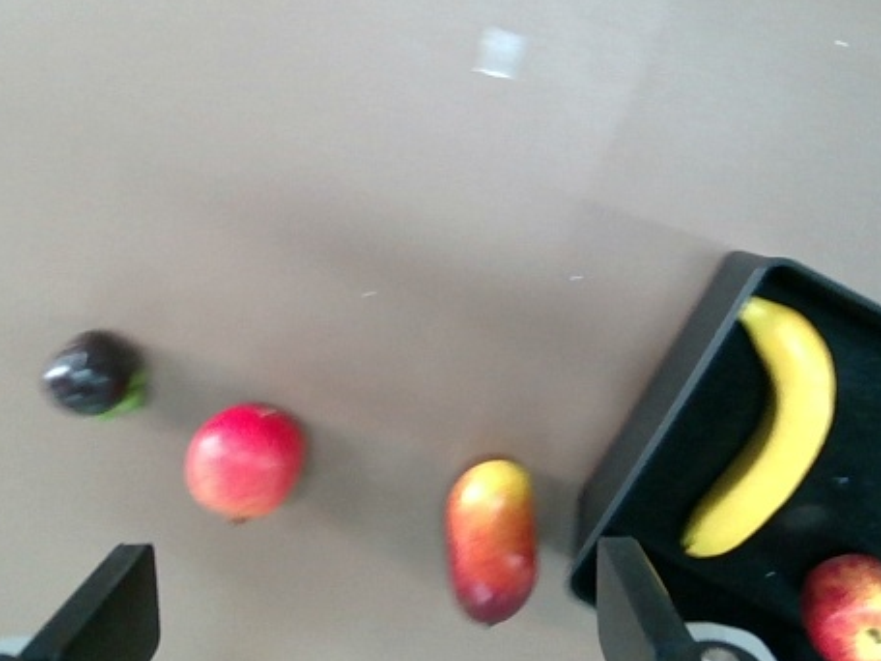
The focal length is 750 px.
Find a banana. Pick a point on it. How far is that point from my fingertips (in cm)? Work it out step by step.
Where the fingertips would meet: at (382, 558), depth ≈ 16.4 cm
Banana: at (771, 430), depth ≈ 48.5 cm
Forward = object depth - fingertip depth = 48.5 - 16.4 = 32.1 cm
Right of the fingertips ≈ 23.3 cm
Down from the fingertips ≈ 3.9 cm
Distance = √(forward² + right² + down²) = √(32.1² + 23.3² + 3.9²) = 39.9 cm
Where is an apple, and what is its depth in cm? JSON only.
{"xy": [866, 611], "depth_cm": 47.1}
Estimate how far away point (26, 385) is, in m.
0.594
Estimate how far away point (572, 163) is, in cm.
50.6
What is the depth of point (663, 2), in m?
0.479
